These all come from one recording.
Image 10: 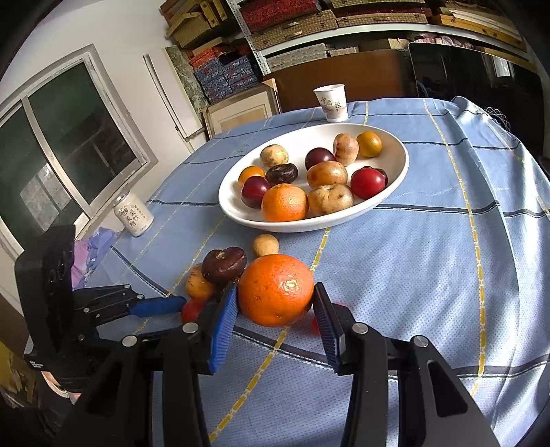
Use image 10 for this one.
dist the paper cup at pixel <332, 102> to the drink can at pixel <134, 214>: 48.6 centimetres.
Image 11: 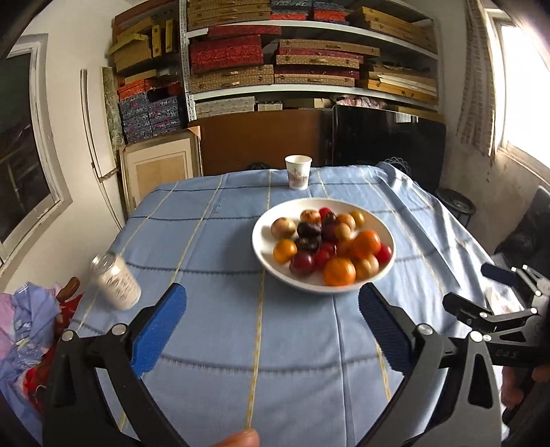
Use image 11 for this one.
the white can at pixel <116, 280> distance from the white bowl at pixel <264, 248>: 25.7 centimetres.
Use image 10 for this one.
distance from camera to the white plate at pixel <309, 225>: 18.3 centimetres.
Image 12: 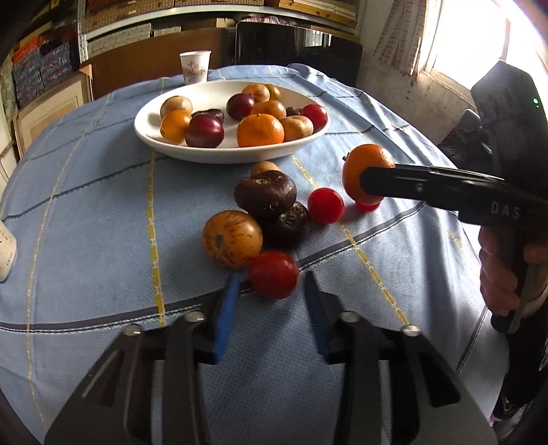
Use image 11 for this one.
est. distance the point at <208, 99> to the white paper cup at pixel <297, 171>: 107.0 centimetres.
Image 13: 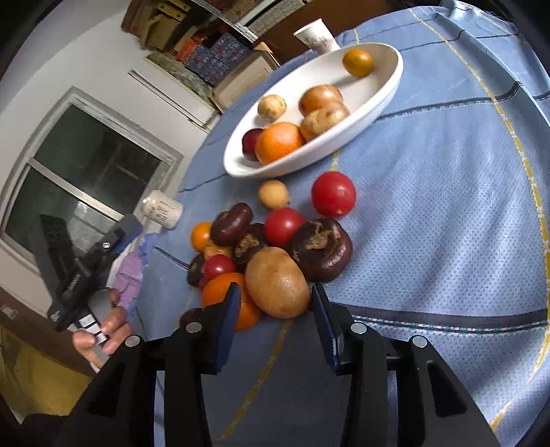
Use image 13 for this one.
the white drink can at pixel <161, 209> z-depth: 40.2 centimetres.
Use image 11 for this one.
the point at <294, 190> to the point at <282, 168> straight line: 84.8 centimetres.
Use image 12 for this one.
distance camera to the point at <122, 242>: 14.3 centimetres.
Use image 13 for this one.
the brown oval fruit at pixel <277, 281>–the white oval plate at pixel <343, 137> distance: 11.3 centimetres.
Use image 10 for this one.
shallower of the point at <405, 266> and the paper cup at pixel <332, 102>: The point at <405, 266>.
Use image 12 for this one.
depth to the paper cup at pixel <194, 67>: 34.6 centimetres.
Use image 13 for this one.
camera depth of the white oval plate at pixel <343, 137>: 14.0 centimetres.
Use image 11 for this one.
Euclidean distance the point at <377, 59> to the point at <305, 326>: 194.3 centimetres.
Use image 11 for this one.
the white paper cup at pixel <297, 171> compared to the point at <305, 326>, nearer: The point at <305, 326>.
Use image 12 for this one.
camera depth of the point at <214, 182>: 19.4 centimetres.
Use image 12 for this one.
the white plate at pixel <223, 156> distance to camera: 16.9 centimetres.
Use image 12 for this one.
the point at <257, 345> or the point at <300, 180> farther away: The point at <300, 180>.
